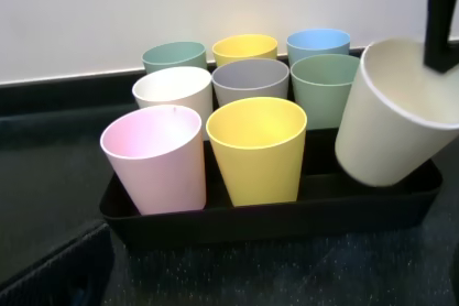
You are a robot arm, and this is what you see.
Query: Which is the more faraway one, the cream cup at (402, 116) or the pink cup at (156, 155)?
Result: pink cup
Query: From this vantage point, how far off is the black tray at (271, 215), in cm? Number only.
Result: 26.4
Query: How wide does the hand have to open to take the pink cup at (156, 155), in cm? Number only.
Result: 6.7
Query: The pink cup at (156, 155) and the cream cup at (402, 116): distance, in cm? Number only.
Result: 16.0
